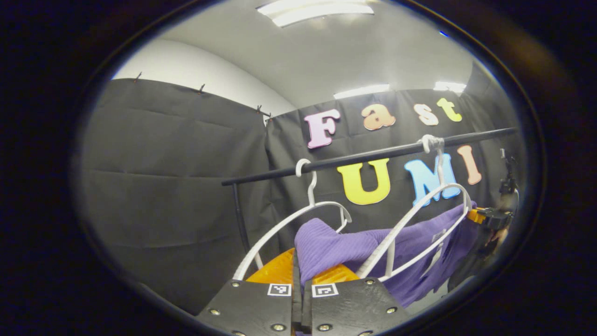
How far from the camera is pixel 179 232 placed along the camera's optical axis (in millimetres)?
477

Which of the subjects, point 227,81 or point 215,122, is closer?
point 215,122

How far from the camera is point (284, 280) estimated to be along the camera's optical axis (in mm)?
70

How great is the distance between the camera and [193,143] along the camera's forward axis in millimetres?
681

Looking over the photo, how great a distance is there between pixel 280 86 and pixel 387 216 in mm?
2502

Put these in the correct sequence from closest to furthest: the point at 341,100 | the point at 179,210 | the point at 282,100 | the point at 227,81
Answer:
the point at 179,210 < the point at 341,100 < the point at 227,81 < the point at 282,100

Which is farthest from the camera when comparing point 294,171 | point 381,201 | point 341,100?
point 341,100

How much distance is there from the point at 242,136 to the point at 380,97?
3.659ft

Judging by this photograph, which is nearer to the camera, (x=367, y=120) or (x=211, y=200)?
(x=211, y=200)

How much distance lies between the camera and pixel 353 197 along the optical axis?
820mm

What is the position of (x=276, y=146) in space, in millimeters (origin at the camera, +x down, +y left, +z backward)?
(-193, 160, -1097)

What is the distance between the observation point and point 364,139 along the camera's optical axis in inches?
35.66

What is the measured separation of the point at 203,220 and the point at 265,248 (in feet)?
1.348

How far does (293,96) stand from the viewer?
2.480 metres

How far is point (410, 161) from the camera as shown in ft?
2.324

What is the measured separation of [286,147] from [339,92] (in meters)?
2.158

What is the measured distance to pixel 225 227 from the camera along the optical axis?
68.6 centimetres

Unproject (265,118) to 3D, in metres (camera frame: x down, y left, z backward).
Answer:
(-0.537, 0.304, -1.299)

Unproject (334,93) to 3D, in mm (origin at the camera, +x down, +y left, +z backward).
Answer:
(-1641, -696, -2447)

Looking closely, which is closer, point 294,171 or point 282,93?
point 294,171

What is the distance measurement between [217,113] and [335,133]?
0.852 metres

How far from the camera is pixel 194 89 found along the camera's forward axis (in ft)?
2.341

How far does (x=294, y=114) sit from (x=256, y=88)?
1060mm
